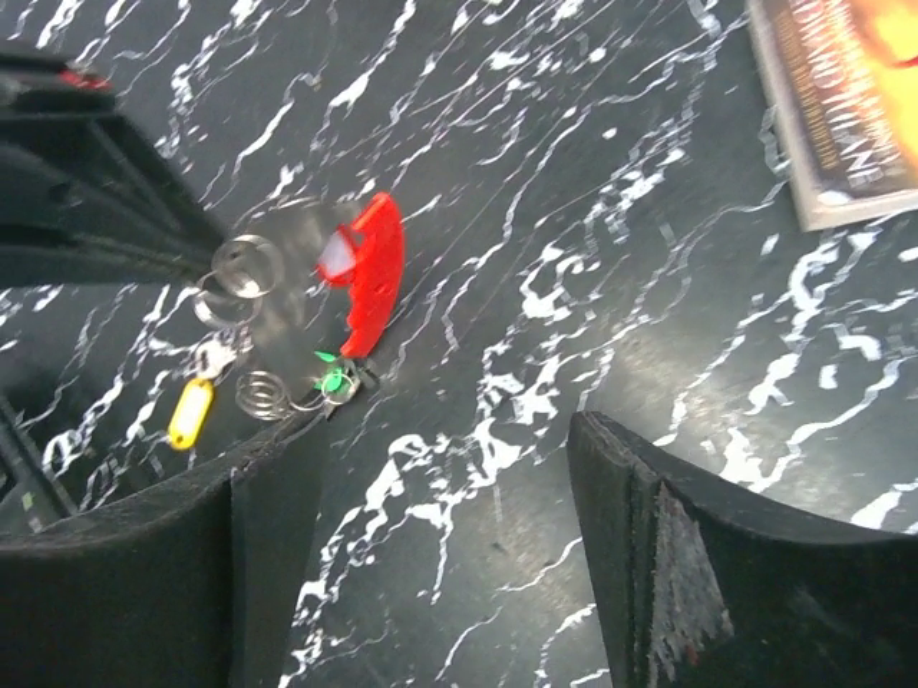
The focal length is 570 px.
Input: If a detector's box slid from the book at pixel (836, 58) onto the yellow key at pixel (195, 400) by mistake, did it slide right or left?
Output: left
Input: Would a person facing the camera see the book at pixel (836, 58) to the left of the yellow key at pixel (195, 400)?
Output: yes
